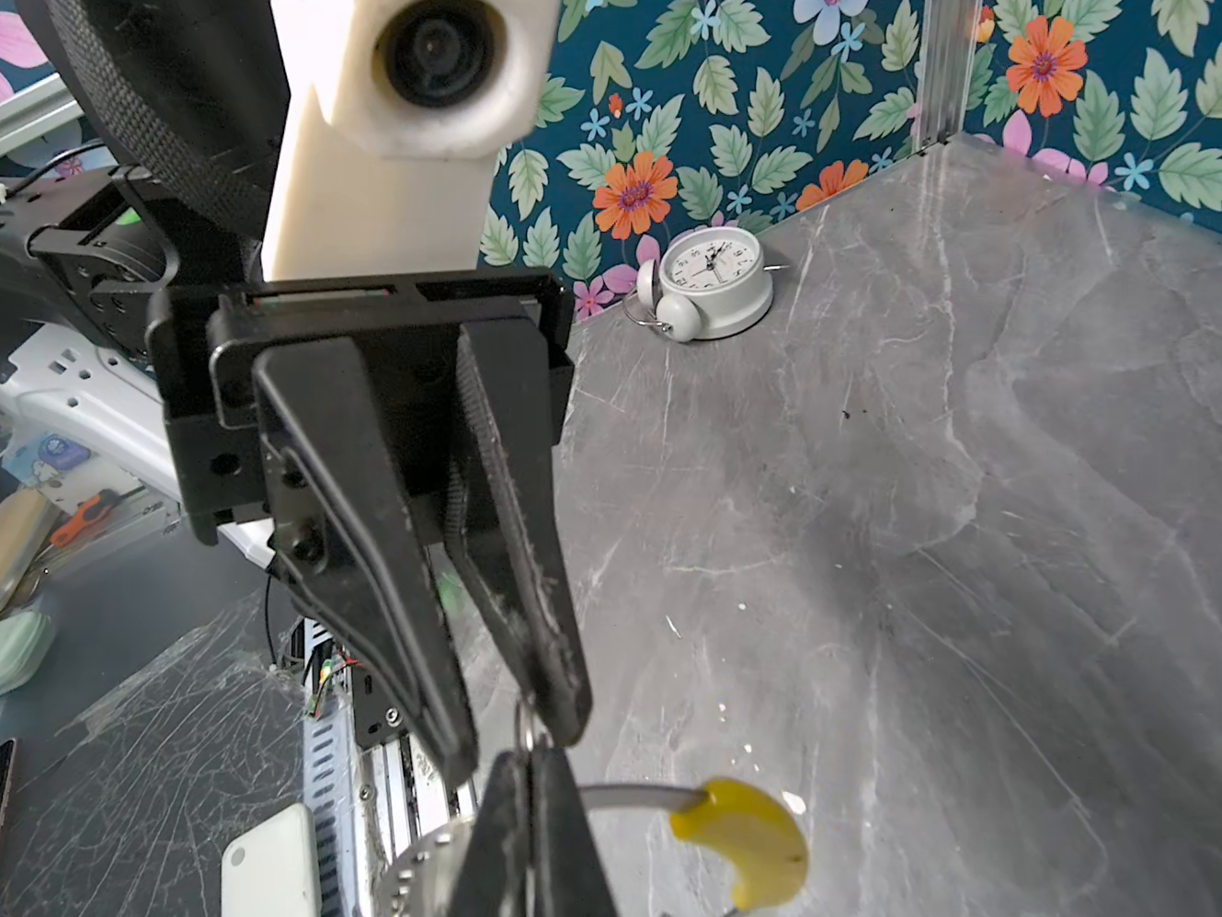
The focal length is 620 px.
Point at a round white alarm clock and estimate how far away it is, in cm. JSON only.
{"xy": [709, 282], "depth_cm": 62.0}
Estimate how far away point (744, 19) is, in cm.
65.1
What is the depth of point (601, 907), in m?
0.064
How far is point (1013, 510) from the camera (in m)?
0.430
